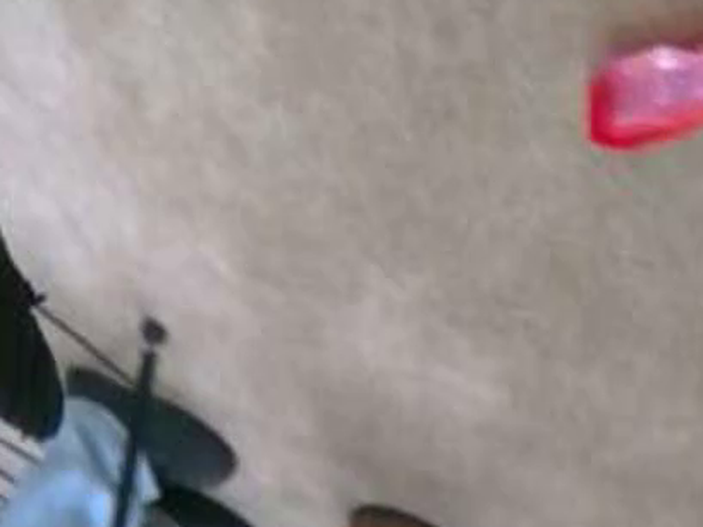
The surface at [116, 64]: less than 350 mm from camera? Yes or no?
No

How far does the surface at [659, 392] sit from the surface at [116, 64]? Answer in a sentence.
Taking depth into account, the surface at [116, 64] and the surface at [659, 392] are 512 mm apart.

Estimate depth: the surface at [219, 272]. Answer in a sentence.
The scene depth at the surface at [219, 272] is 907 mm.

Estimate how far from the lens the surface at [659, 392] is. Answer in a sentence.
Judging by eye, the surface at [659, 392] is 696 mm from the camera.

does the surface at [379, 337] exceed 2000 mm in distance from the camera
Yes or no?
No

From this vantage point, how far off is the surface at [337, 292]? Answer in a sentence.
Looking through the camera, the surface at [337, 292] is about 826 mm away.

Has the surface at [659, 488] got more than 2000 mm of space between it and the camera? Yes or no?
No

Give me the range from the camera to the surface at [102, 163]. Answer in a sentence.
In camera coordinates, the surface at [102, 163] has a depth of 874 mm.

